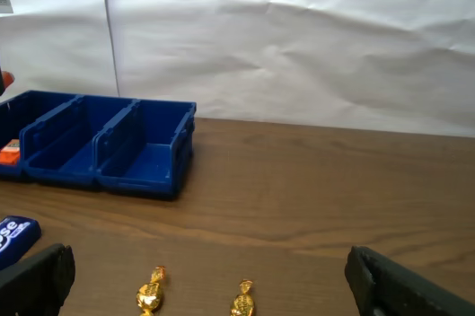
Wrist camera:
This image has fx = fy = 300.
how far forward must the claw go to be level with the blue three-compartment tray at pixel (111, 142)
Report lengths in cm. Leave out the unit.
27.7

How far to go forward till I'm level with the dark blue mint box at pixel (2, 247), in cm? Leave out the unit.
12.8

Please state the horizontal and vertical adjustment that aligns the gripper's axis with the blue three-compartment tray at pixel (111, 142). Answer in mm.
140 to the left; 93 down

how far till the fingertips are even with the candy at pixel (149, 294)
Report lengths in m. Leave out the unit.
0.095

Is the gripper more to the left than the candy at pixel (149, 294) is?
no

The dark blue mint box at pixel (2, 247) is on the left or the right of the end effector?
left

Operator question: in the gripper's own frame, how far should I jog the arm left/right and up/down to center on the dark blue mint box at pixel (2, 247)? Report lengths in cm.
20.5 to the left; 13.5 down

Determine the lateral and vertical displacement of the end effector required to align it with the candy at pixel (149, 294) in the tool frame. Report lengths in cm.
5.8 to the left; 15.5 down

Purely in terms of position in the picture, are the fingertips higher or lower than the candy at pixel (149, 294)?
higher

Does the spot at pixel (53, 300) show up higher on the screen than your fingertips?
no

